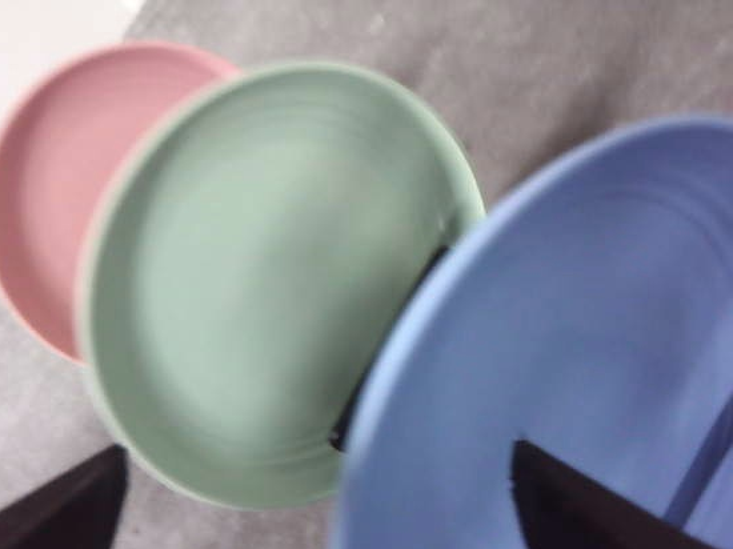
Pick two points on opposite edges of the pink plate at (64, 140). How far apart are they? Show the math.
Real span ~ 16.4 cm
Opposite edges: (8, 300), (152, 43)
Span in pixels = sqrt((152 - 8)**2 + (300 - 43)**2) = 295 px
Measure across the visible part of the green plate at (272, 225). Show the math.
Real span ~ 18.6 cm
Opposite edges: (151, 471), (366, 72)
Span in pixels = sqrt((366 - 151)**2 + (471 - 72)**2) = 453 px
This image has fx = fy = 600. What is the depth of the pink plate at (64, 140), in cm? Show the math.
Depth = focal length * real span / span in pixels = 600 * 16.4 / 295 = 33.4 cm
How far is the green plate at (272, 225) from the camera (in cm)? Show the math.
Depth = focal length * real span / span in pixels = 600 * 18.6 / 453 = 24.6 cm
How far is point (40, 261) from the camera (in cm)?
35.5
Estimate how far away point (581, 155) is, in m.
0.131
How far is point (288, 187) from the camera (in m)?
0.263
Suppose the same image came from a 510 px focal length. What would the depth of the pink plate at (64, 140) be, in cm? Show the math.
Depth = focal length * real span / span in pixels = 510 * 16.4 / 295 = 28.4 cm
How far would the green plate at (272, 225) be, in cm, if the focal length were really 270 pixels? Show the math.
Depth = focal length * real span / span in pixels = 270 * 18.6 / 453 = 11.1 cm
